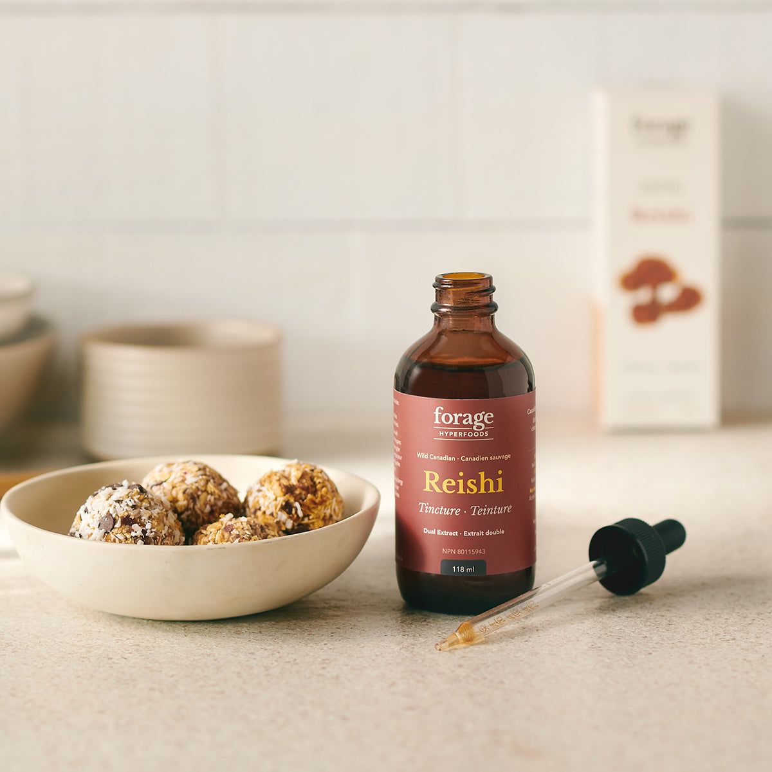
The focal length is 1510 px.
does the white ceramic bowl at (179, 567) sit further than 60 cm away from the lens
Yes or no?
No
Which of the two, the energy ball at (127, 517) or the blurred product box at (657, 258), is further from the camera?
The blurred product box
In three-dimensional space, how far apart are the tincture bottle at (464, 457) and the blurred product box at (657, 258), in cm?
31.3 cm
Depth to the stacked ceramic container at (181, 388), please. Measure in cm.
67.7 cm
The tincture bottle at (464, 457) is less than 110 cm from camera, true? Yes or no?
Yes
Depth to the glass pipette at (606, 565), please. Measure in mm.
515 mm
